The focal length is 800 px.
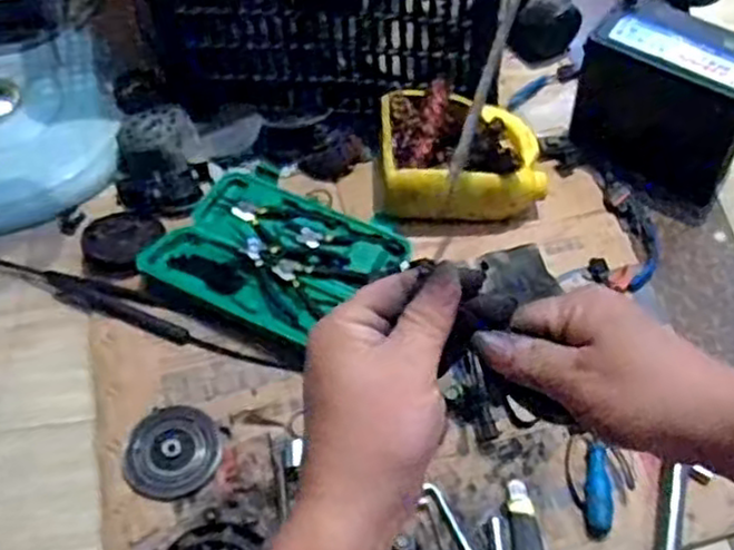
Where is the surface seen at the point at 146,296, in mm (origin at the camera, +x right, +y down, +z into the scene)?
(-273, 27, 1055)

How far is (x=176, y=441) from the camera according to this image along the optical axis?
94.0 cm

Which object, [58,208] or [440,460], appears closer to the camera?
[440,460]

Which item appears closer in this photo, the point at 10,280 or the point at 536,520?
the point at 536,520

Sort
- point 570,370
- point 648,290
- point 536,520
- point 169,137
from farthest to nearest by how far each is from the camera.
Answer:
point 169,137
point 648,290
point 536,520
point 570,370

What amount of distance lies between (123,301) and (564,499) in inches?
23.42

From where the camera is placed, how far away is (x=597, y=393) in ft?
1.18

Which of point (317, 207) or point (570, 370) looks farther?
point (317, 207)

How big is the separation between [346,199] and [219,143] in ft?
0.66

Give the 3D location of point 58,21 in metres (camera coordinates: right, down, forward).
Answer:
(-0.494, -0.413, 1.374)

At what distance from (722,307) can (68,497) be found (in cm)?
82.4

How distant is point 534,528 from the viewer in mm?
861

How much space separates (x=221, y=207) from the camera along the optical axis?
1123mm

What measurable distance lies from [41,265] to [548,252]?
0.67 m

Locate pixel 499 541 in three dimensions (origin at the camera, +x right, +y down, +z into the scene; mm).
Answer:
(145, 289, 860)

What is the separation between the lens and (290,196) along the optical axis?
1134 mm

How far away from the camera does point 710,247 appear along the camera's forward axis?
1.05 meters

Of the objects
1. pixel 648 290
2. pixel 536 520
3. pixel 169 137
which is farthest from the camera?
pixel 169 137

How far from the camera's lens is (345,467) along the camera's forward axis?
341mm

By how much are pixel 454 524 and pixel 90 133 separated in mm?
769

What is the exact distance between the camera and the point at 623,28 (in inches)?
41.50

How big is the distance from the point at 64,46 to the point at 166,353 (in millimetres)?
574

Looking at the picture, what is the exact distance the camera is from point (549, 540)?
2.808 ft
